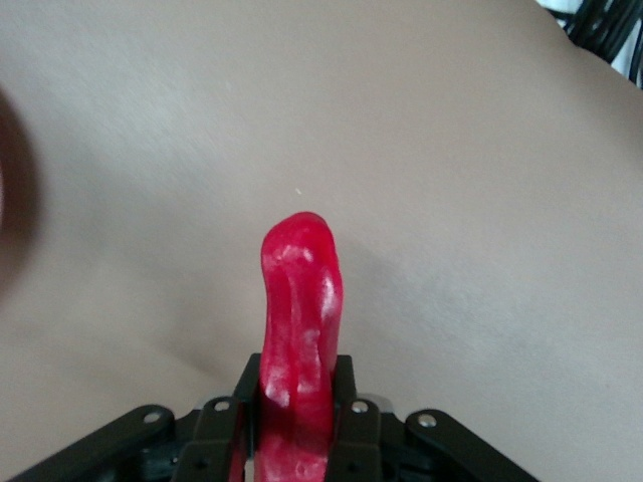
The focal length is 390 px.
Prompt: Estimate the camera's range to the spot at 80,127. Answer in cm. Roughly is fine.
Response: ~23 cm

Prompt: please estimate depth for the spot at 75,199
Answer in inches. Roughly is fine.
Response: ~9 in

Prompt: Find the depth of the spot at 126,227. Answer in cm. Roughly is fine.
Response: ~24 cm

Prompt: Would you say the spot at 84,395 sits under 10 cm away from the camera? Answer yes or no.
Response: no

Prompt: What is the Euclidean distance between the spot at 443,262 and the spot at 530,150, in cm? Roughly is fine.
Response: ~10 cm

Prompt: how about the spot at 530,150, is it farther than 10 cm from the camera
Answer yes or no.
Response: yes

